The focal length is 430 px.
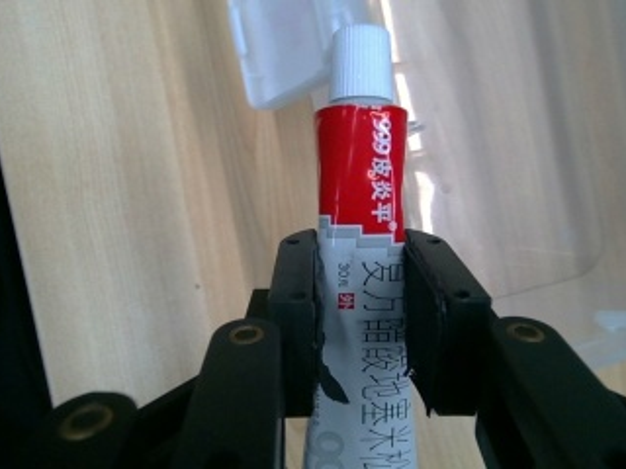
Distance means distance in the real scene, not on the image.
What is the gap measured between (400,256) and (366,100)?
3.5 cm

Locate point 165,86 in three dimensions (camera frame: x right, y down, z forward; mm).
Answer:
(-78, -79, 228)

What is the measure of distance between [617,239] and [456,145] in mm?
129

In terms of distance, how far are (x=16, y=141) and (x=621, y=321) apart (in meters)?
0.374

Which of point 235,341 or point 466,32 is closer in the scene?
point 235,341

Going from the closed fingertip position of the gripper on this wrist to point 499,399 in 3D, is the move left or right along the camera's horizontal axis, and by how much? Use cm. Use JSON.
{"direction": "right", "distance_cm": 1.8}

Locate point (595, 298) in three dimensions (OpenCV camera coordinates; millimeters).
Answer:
(186, 42, 273)

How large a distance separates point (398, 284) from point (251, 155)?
0.529 feet

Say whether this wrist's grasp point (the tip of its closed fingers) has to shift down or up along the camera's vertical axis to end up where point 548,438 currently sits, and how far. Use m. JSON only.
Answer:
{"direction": "down", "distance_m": 0.017}

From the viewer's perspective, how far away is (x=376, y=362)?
0.091 meters

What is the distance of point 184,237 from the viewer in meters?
0.229

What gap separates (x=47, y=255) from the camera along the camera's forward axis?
0.217 m

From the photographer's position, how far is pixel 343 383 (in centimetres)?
9.1

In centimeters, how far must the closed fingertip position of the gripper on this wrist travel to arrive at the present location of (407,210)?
14.7

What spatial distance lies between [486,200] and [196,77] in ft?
0.600

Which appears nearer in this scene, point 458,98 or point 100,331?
point 100,331

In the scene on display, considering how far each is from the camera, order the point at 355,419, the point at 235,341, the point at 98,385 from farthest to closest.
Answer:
the point at 98,385 > the point at 355,419 > the point at 235,341

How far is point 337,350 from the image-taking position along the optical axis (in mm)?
91

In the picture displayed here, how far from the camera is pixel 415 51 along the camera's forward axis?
0.824 ft

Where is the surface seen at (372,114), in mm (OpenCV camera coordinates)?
(13, -26, 90)

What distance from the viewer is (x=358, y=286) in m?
0.092

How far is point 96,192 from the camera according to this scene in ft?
0.726

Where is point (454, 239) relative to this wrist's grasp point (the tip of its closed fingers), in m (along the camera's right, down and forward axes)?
(0.074, -0.004, 0.143)

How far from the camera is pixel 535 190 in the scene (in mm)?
264

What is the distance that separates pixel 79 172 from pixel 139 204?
3.3 centimetres

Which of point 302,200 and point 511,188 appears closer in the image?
point 302,200

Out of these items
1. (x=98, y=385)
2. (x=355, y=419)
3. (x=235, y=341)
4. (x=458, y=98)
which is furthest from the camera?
(x=458, y=98)
